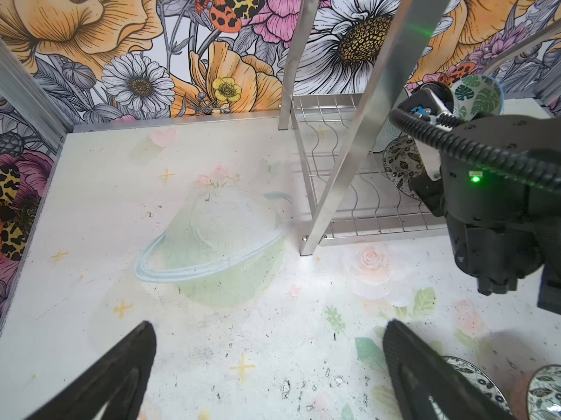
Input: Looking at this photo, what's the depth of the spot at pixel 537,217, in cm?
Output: It's 16.6 centimeters away.
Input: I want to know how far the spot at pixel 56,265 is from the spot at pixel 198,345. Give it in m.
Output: That's roughly 0.248 meters.
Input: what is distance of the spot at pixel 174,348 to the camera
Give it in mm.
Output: The spot at pixel 174,348 sits about 314 millimeters away.
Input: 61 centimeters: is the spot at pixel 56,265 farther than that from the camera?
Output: no
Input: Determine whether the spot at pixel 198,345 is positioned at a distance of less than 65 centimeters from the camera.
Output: yes
